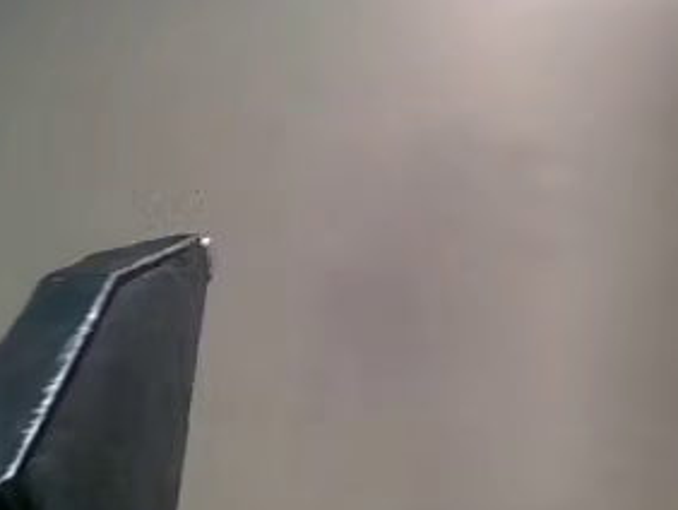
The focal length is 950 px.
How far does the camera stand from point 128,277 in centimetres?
8.0

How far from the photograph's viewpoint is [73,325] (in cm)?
7.2

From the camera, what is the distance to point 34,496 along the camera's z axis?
61mm

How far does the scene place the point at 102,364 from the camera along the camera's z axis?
0.236 feet

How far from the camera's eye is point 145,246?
0.103m
